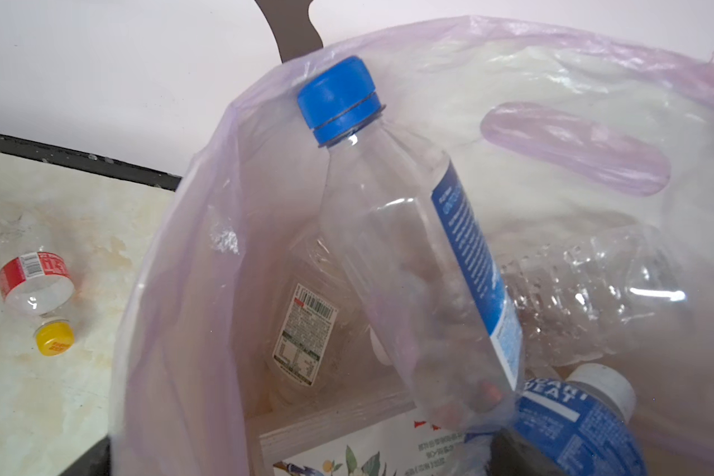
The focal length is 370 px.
Input: Which side should I shove the small bottle at pixel (37, 289) from, right or left, so it slides out of the frame across the more distant side edge?
Output: left
Input: If the image were rotated 180 degrees, which side of the yellow cap at pixel (56, 337) would the blue cap at pixel (339, 98) be on, left or right?
Output: left
Input: If the gripper moves left in the camera's view, relative to the yellow cap at pixel (56, 337) is it heading toward it or away from it?
Output: toward it
Input: In the camera's view, shifting the gripper which way, left or right, would widen the sideways gap to the small bottle at pixel (37, 289)?
Output: right
Input: In a depth visualization where nearer surfaces are drawn brighter, which would appear darker, the small bottle at pixel (37, 289) or the blue cap at pixel (339, 98)?
Output: the small bottle
